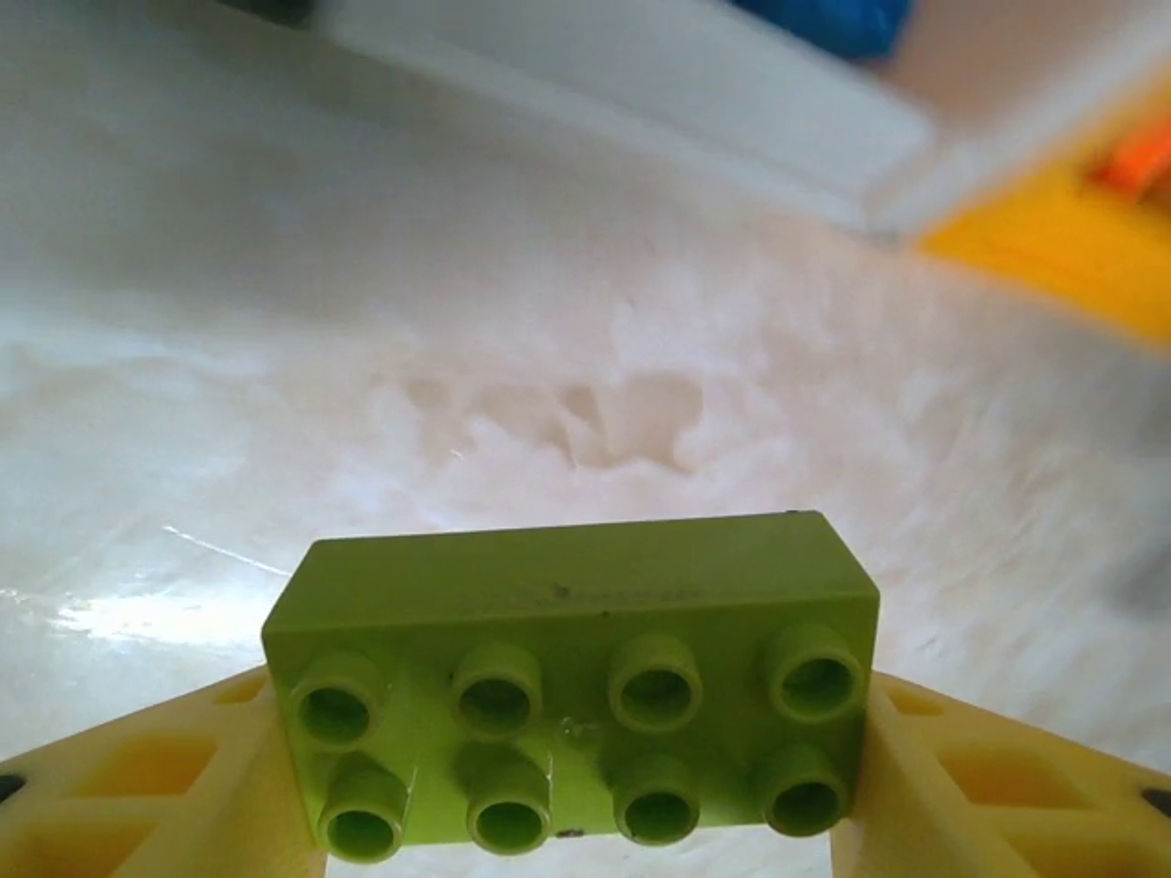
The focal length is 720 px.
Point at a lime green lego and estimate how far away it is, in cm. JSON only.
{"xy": [648, 681], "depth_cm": 7.3}
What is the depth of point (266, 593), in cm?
15.8
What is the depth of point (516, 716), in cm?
7.4
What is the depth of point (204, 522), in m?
0.15
